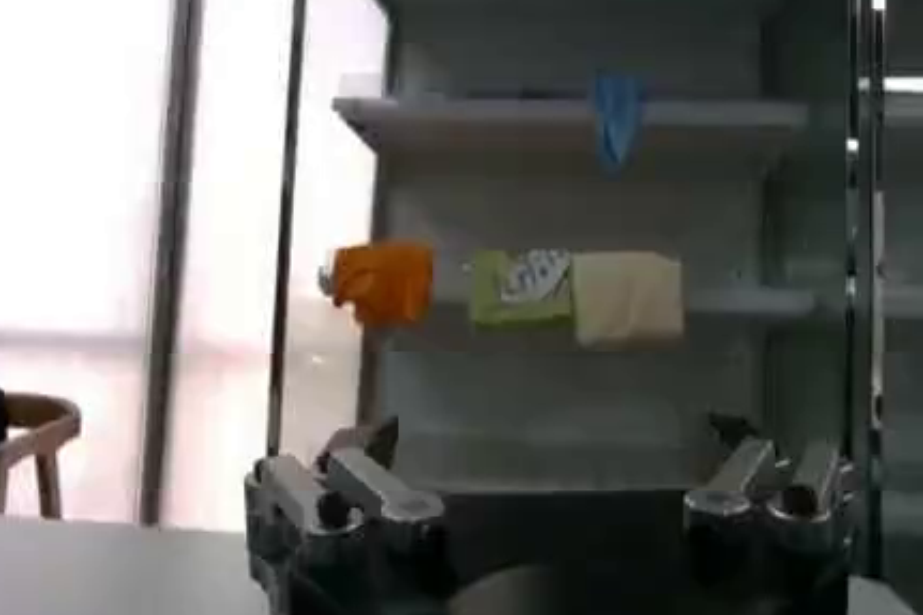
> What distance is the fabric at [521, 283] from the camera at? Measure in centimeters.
The depth is 127.4 cm.
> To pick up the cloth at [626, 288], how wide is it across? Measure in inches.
About 7.2 in across.
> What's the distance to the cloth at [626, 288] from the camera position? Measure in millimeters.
That's 1257 mm.
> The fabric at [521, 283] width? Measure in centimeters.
Maybe 12.5 cm.
